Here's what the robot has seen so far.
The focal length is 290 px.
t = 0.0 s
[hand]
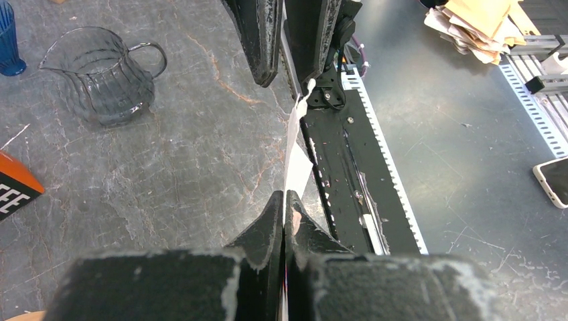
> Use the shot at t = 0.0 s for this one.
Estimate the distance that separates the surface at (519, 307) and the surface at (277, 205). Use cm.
46.7
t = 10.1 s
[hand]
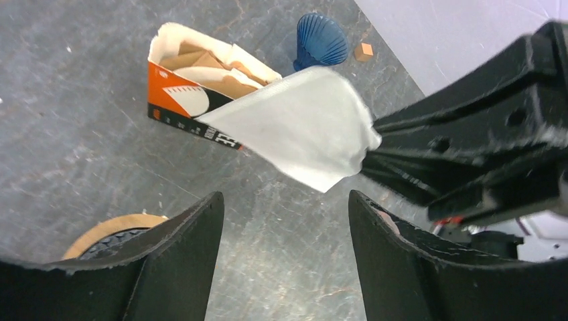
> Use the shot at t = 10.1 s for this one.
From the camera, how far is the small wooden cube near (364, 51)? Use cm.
57.6
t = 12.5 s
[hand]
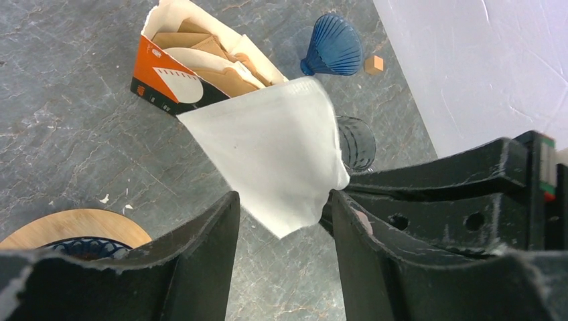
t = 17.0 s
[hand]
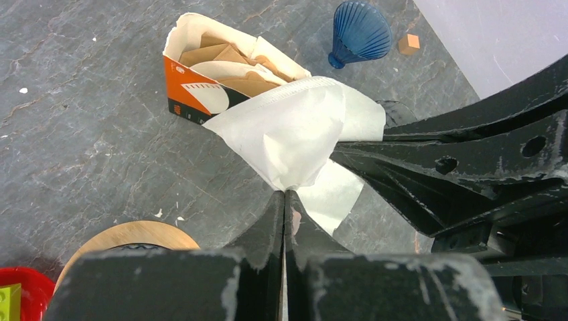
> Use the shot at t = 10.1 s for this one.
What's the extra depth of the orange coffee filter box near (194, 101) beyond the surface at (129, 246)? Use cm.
24.5
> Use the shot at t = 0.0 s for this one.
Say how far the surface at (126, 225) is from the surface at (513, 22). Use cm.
86.9
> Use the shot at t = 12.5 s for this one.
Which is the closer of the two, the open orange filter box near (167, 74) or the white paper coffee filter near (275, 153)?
white paper coffee filter
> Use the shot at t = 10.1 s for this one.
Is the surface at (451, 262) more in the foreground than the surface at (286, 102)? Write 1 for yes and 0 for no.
1
